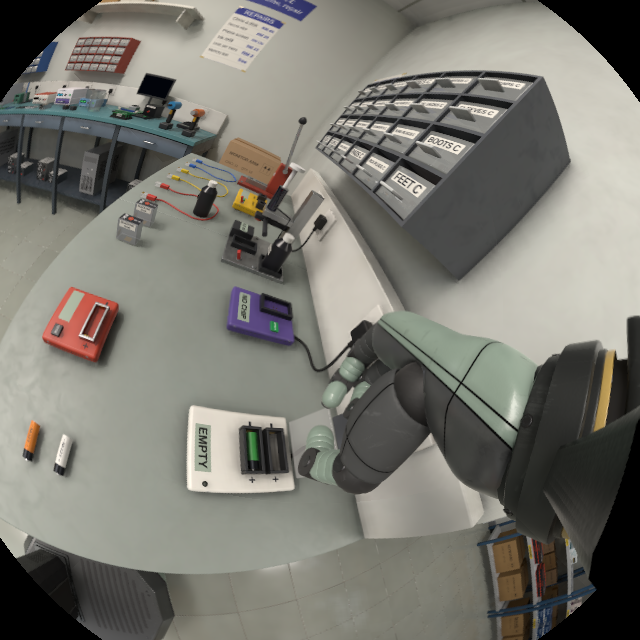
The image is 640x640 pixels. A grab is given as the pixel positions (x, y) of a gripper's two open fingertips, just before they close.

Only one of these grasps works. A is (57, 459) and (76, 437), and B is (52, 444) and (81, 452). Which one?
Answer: B

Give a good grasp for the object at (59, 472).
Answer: [[53, 449], [76, 462]]

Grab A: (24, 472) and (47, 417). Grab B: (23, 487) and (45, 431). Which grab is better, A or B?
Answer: A

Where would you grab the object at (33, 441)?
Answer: [[23, 436], [42, 448]]

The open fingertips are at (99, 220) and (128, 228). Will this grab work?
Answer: No

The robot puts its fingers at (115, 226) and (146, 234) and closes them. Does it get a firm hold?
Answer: Yes

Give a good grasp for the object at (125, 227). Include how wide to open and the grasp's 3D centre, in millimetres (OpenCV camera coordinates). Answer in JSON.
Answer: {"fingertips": [[115, 227], [143, 236]], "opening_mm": 73, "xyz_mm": [-384, -177, 334]}

